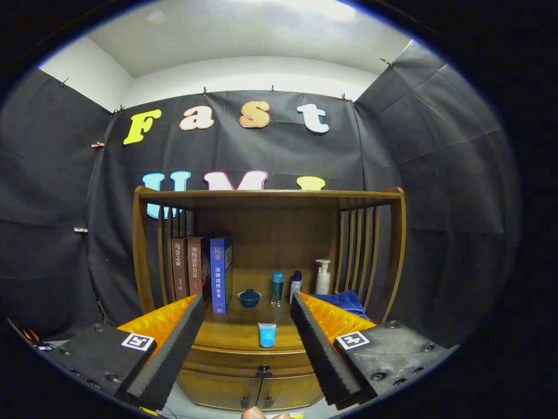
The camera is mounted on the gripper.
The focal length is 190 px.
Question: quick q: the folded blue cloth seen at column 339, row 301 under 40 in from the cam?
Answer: Yes

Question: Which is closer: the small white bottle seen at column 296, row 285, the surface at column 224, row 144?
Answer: The small white bottle seen at column 296, row 285

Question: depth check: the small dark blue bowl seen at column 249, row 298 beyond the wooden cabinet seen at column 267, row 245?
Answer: No

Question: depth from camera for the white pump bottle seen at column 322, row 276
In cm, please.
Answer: 56.1 cm

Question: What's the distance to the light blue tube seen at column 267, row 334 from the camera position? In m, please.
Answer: 0.353 m

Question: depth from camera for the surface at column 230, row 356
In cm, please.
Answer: 27.4 cm

